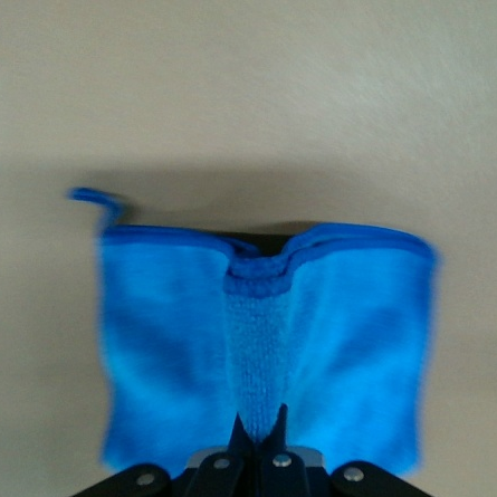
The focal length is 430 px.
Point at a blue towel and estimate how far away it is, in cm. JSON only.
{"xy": [271, 351], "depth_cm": 14.8}
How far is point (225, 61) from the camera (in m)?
0.185
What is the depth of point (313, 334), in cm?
18.5
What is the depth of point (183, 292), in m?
0.188
